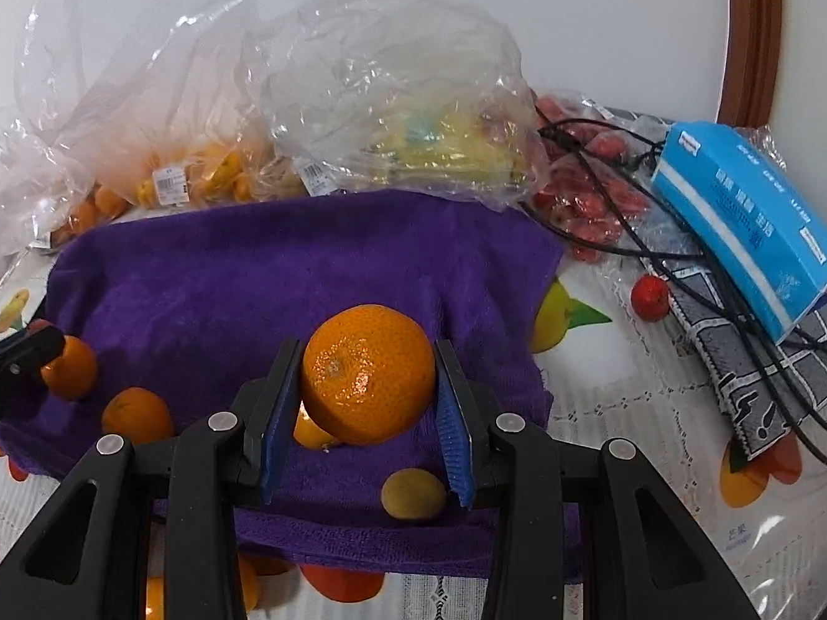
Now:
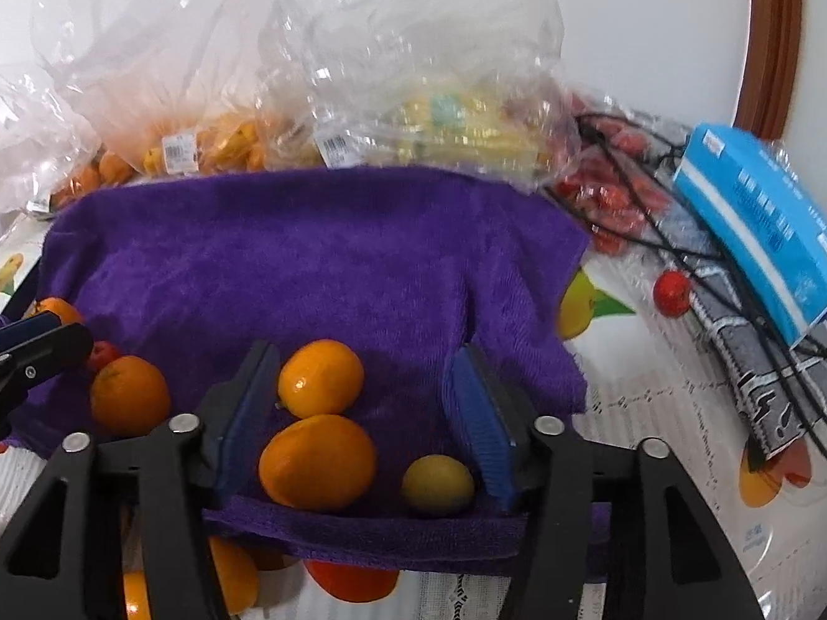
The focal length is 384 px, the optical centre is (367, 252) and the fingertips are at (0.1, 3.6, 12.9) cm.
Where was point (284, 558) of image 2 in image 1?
[283, 563]
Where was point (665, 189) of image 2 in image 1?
[644, 191]
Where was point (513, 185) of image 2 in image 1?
[486, 203]
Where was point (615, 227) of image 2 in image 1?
[590, 236]
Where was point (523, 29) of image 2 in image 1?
[484, 52]
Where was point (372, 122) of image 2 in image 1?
[347, 151]
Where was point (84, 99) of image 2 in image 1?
[73, 149]
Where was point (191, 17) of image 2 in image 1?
[167, 62]
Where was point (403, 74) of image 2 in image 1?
[375, 99]
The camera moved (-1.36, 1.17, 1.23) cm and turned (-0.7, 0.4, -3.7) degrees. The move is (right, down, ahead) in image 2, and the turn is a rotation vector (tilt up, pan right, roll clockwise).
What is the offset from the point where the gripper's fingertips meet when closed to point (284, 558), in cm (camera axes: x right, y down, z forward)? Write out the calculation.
In image 1: (283, 563)
Lens distortion: too large to triangulate
Estimated depth: about 11.2 cm
Right of the camera: about -3.2 cm
Down from the camera: about 11.9 cm
From the fingertips = (right, down, depth) - fingertips = (-3.2, 11.9, 11.2) - (0.1, 3.6, 12.9) = (-3.3, 8.3, -1.7) cm
Would the fingertips close on that exact spot? no
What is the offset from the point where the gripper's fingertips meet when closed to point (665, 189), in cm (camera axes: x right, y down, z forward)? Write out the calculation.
In image 1: (644, 191)
Lens distortion: too large to triangulate
Estimated depth: about 20.9 cm
Right of the camera: about 21.2 cm
Down from the camera: about -4.4 cm
From the fingertips = (right, down, depth) - fingertips = (21.2, -4.4, 20.9) - (0.1, 3.6, 12.9) = (21.1, -8.0, 8.0) cm
Would the fingertips close on that exact spot? no
